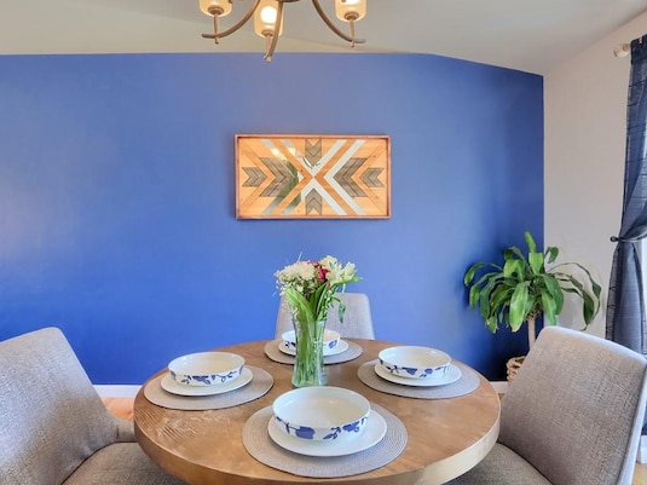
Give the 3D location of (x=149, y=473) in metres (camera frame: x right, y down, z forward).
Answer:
(-0.53, 0.70, 1.13)

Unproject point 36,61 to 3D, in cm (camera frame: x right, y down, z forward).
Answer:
(-201, -127, 255)

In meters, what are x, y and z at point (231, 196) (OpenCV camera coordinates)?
(-0.65, -0.32, 2.65)

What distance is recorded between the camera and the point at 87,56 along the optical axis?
2569mm

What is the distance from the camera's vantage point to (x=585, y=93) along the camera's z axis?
2.40 m

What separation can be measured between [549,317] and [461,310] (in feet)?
1.93

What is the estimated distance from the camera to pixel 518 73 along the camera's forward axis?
278 centimetres

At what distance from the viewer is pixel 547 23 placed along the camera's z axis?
216 cm

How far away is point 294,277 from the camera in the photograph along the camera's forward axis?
3.63ft

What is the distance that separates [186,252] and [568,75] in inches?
110

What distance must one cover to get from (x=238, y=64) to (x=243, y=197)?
3.05 ft

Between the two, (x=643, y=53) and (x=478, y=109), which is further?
(x=478, y=109)

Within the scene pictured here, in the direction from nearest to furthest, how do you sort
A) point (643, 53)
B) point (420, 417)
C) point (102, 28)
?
point (420, 417), point (643, 53), point (102, 28)

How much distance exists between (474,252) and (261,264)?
59.9 inches

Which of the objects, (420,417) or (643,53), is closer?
(420,417)

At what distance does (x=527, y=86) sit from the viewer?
2.79 meters

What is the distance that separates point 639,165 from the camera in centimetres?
189

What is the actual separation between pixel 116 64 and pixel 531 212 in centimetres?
311

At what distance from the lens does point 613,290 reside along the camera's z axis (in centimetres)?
202

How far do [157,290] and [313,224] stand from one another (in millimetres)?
1209

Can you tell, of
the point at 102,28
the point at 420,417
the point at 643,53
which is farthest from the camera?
the point at 102,28

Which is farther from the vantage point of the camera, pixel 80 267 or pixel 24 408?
pixel 80 267

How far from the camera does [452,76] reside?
274 cm
